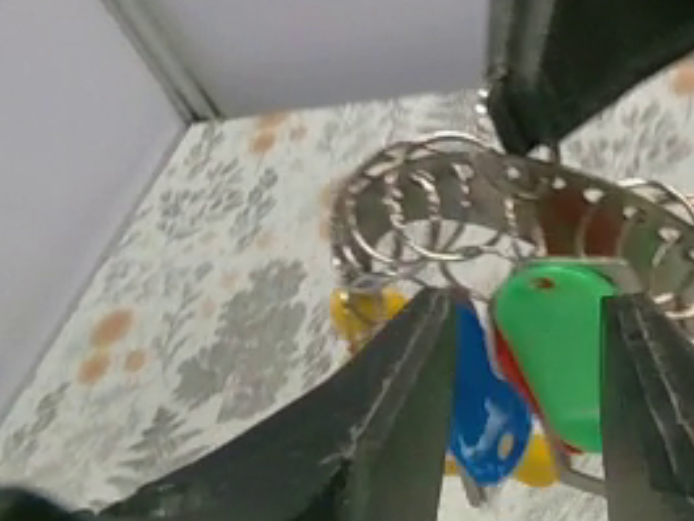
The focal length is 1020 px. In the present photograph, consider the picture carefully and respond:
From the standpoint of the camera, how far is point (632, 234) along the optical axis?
0.166 m

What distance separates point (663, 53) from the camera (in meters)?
0.189

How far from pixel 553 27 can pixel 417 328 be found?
69 millimetres

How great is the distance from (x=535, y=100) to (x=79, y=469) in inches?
27.23

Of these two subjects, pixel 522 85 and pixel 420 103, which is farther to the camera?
pixel 420 103

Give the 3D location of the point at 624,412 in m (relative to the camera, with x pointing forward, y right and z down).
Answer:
(0.108, 0.030, 0.016)

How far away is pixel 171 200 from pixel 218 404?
0.279 metres

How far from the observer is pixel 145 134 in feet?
3.474

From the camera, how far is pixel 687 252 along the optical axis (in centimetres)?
16.7

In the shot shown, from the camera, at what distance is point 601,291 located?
15.6 centimetres

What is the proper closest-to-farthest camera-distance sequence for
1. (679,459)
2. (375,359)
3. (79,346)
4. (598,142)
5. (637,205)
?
1. (679,459)
2. (375,359)
3. (637,205)
4. (598,142)
5. (79,346)

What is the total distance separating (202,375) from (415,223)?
2.130ft

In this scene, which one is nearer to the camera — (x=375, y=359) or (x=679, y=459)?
(x=679, y=459)

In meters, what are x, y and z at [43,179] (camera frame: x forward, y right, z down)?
(0.955, -0.261, -0.073)

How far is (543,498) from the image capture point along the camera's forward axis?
1.966ft

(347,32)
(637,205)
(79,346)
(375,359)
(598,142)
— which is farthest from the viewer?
(347,32)

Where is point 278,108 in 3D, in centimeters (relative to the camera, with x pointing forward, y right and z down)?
(108.7, -6.8, -15.9)

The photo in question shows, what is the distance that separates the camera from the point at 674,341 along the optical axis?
11.4 cm

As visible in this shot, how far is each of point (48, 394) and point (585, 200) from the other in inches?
30.20

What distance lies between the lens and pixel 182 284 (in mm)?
899

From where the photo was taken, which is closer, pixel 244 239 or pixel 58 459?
pixel 58 459

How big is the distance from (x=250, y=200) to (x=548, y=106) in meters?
0.783

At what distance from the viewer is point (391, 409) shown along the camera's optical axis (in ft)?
0.322
